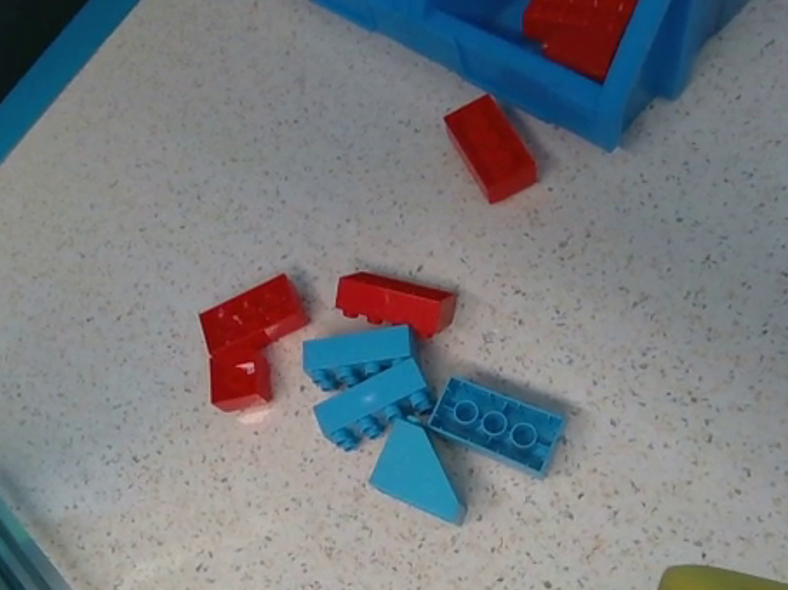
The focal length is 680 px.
After releasing the light blue brick at [341, 359], which way in the camera image should the wrist move to get to the red lego at [500, 162], right or left? Right.
Between the light blue brick at [341, 359] and the red lego at [500, 162], which would min() with key set to pixel x return, the red lego at [500, 162] or the light blue brick at [341, 359]? The light blue brick.
